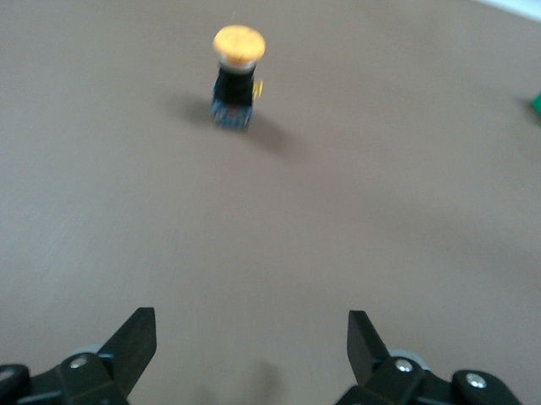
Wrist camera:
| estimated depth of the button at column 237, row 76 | 258 mm |
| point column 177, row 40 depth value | 345 mm |
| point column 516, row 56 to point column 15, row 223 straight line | 593 mm |
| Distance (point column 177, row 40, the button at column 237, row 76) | 136 mm |
